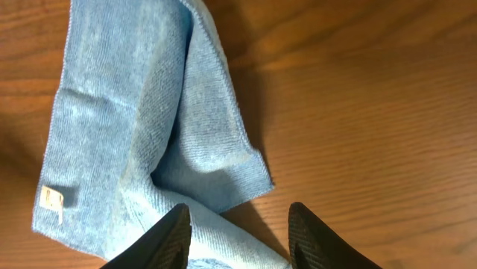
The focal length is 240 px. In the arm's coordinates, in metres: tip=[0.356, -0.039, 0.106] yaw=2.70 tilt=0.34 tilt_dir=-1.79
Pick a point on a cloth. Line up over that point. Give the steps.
Cloth: at (150, 150)
Spot straight below the gripper: (247, 161)
Error right in the image ≈ -0.074 m
Error up in the image ≈ 0.012 m
Image right, in the arm's axes = (cos(yaw), sin(yaw)) = (cos(2.70), sin(2.70)) = (-0.904, 0.427)
Image up, in the arm's axes = (-sin(yaw), cos(yaw)) = (-0.427, -0.904)
Move = error right · image right + error up · image up = -0.074 · (-0.904, 0.427) + 0.012 · (-0.427, -0.904) = (0.062, -0.042) m
Goal = tip + move = (0.356, -0.039) + (0.062, -0.042) = (0.418, -0.081) m
Distance to move = √(0.062² + (-0.042)²) = 0.075 m
Lined up to begin with (within 0.02 m)? 0.075 ≥ 0.02, so no
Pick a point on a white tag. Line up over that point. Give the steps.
White tag: at (50, 196)
Spot straight below the gripper: (247, 161)
Error right in the image ≈ -0.191 m
Error up in the image ≈ -0.041 m
Image right, in the arm's axes = (cos(yaw), sin(yaw)) = (cos(2.70), sin(2.70)) = (-0.904, 0.427)
Image up, in the arm's axes = (-sin(yaw), cos(yaw)) = (-0.427, -0.904)
Move = error right · image right + error up · image up = -0.191 · (-0.904, 0.427) + (-0.041) · (-0.427, -0.904) = (0.190, -0.044) m
Goal = tip + move = (0.356, -0.039) + (0.190, -0.044) = (0.546, -0.083) m
Distance to move = √(0.190² + (-0.044)²) = 0.195 m
Lined up to begin with (within 0.02 m)? 0.195 ≥ 0.02, so no
